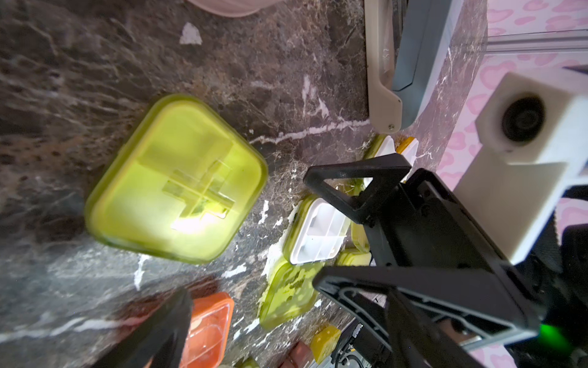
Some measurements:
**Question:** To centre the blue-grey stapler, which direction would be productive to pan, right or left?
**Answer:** Right.

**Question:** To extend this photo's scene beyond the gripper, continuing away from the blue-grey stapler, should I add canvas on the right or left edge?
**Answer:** Left.

